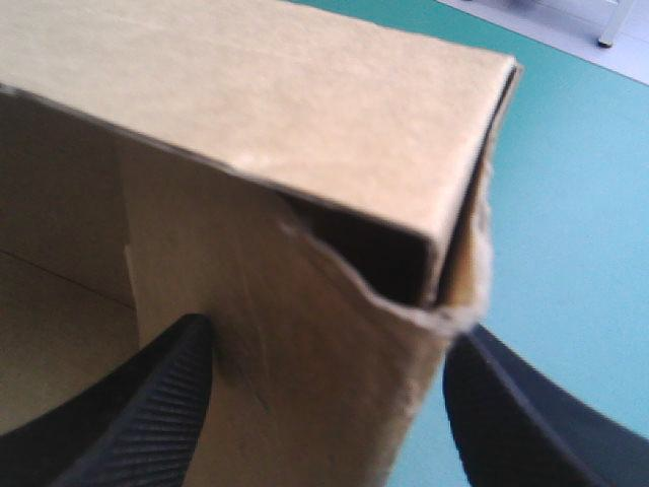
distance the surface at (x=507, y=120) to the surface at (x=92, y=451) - 0.384 meters
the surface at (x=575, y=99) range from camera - 0.409 meters
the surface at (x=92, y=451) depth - 0.066 meters
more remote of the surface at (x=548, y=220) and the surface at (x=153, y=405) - the surface at (x=548, y=220)
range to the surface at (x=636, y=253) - 0.317 meters
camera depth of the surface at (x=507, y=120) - 0.391 meters
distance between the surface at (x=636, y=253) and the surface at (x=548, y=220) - 0.054 meters
